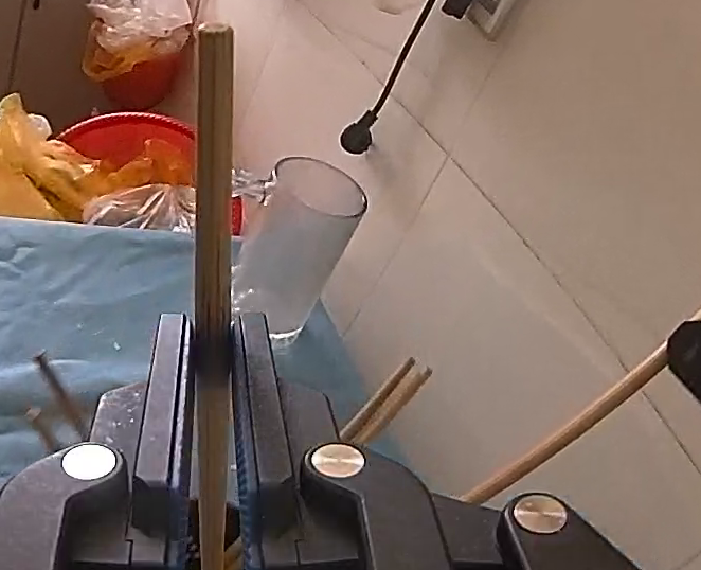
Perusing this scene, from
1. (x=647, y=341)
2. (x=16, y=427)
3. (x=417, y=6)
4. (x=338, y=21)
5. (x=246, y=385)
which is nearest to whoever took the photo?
(x=246, y=385)

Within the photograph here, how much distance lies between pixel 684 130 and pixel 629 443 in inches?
9.46

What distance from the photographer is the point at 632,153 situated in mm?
480

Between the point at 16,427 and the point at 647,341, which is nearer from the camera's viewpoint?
the point at 16,427

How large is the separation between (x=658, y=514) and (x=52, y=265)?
54.0 centimetres

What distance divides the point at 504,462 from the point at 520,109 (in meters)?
0.324

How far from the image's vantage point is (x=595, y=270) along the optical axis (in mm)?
515

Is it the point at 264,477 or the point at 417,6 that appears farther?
the point at 417,6

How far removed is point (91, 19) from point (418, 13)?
0.928 m

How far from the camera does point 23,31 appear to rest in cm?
120.9

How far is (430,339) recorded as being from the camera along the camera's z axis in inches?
26.85

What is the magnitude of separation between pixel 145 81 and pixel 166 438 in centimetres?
124.9

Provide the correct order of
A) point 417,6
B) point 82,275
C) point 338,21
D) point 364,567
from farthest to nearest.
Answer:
point 338,21
point 417,6
point 82,275
point 364,567

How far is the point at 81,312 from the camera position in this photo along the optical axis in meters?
0.495

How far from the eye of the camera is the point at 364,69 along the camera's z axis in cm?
76.5

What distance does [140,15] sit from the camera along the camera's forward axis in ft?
3.603

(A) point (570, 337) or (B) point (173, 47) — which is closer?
(A) point (570, 337)

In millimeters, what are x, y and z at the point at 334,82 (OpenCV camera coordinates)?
(-18, -262, 821)

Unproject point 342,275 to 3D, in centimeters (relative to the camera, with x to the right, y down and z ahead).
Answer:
(-1.0, -1.1, 81.3)

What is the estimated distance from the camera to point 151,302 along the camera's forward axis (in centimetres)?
53.9

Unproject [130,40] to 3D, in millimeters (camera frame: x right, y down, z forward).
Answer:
(-410, -459, 1118)

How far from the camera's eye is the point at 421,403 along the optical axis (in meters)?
0.688

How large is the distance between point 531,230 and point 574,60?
0.153 meters
